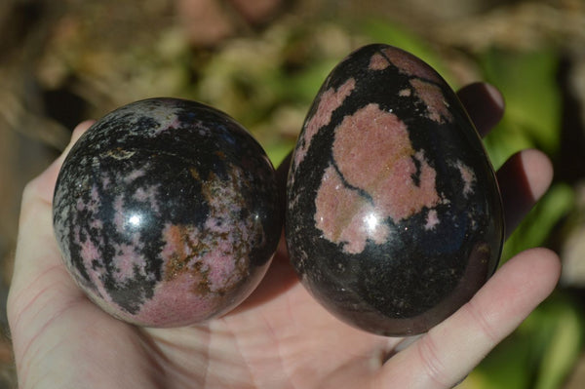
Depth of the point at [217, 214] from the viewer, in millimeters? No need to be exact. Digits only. 225
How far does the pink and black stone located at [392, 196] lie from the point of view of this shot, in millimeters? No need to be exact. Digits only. 218
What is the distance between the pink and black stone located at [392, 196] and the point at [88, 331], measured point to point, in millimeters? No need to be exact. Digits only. 84
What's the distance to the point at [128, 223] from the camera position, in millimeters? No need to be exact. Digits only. 221
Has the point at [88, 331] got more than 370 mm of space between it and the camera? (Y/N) N.
